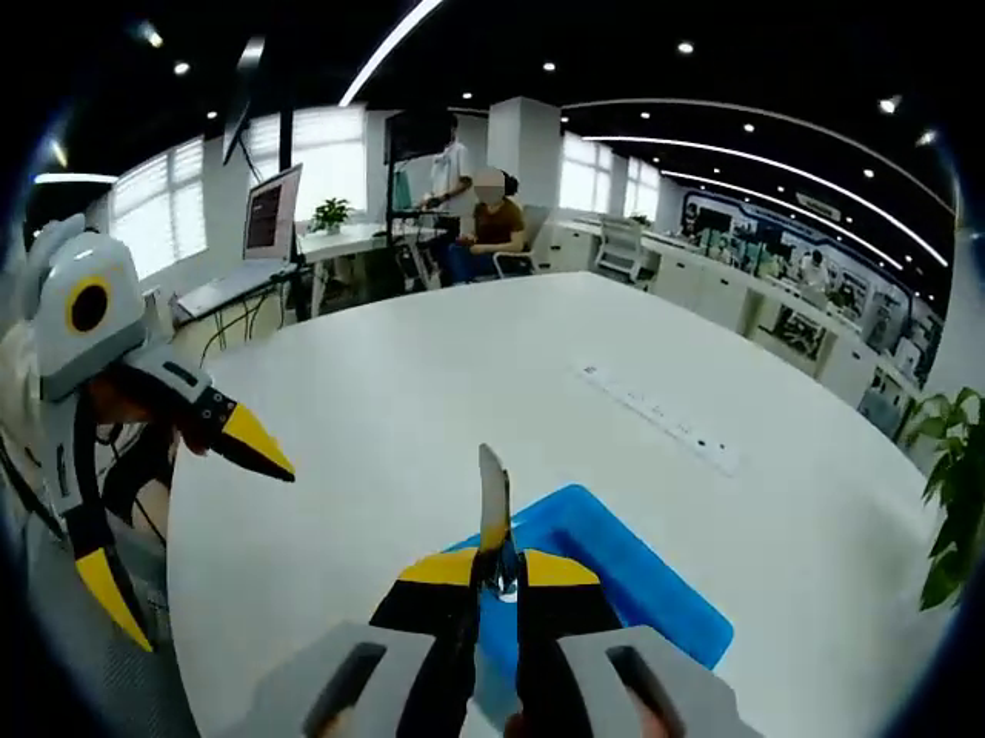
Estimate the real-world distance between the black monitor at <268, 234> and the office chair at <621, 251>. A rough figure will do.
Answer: 97 inches
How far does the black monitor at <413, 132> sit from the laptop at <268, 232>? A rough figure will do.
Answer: 51 inches
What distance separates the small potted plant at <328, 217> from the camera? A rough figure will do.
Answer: 90 inches
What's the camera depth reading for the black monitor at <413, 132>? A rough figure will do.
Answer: 53 inches
